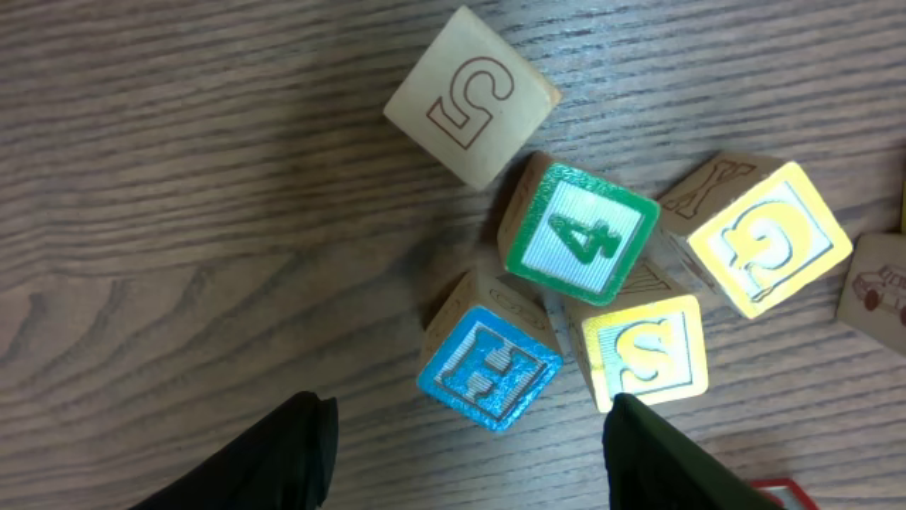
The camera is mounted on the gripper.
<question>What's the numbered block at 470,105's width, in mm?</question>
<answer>~30 millimetres</answer>
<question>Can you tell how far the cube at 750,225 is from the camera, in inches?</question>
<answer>~4.3 inches</answer>
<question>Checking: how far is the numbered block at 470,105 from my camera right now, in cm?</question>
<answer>~10.4 centimetres</answer>
